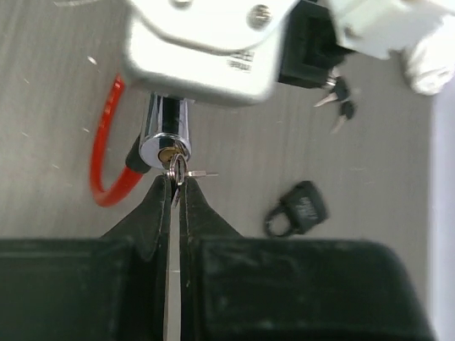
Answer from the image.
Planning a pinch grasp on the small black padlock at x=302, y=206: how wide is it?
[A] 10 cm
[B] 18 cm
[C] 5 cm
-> [C] 5 cm
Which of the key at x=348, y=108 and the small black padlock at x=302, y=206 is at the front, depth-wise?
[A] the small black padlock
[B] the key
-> [A] the small black padlock
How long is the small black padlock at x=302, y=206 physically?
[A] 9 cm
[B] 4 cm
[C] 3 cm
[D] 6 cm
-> [A] 9 cm
